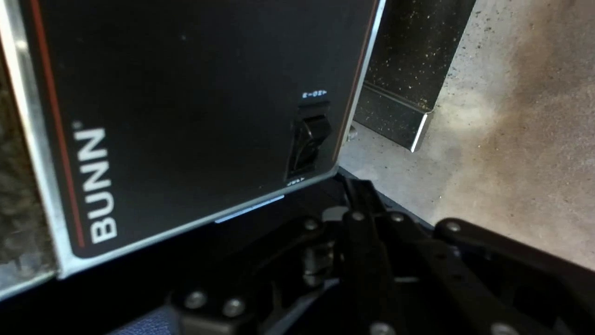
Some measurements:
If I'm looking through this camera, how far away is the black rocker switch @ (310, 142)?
174 millimeters
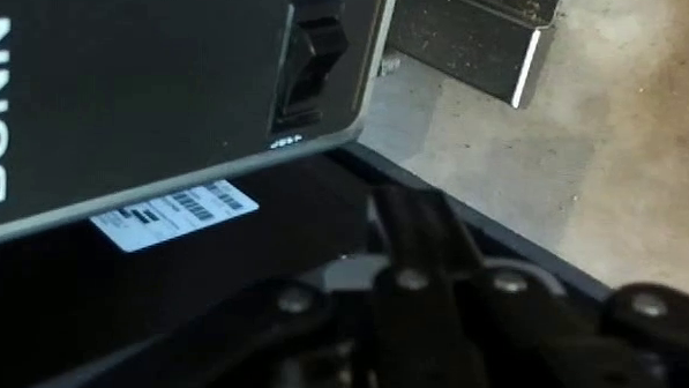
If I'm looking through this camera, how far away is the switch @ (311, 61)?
245 millimeters
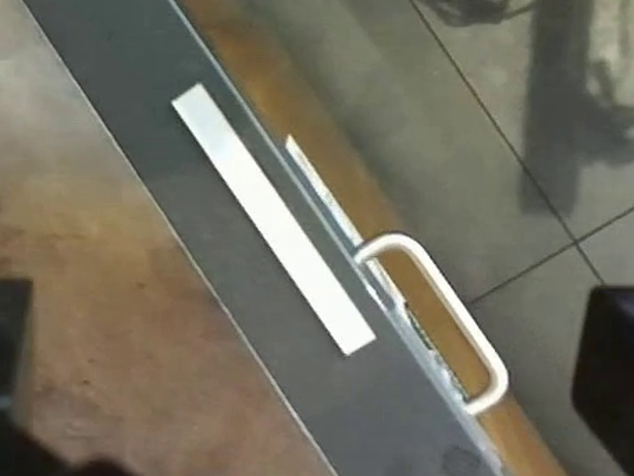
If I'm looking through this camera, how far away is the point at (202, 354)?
428 millimeters
